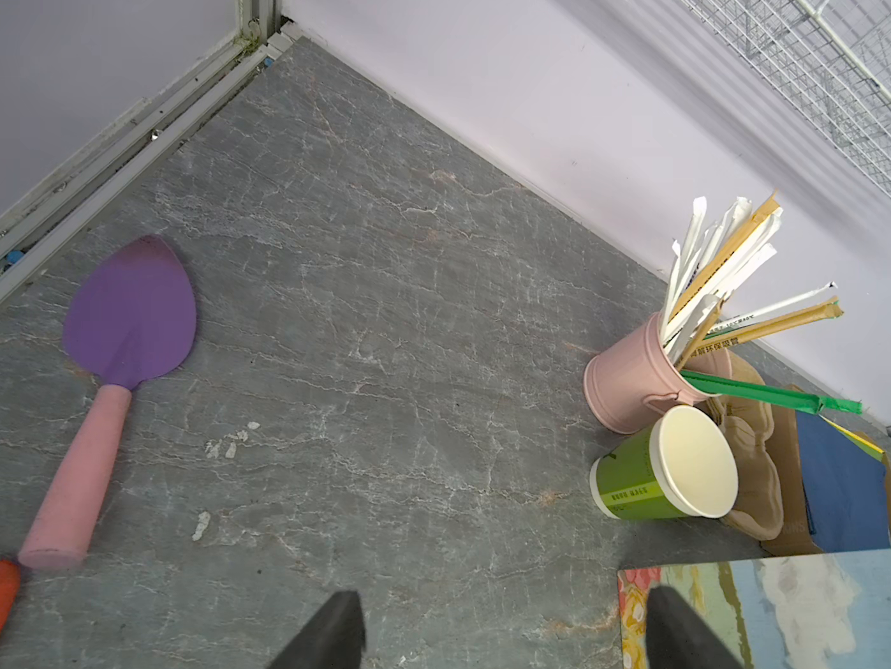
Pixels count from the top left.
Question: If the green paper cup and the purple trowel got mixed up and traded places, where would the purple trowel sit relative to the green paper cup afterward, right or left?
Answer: right

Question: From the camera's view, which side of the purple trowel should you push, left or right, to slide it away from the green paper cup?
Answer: right

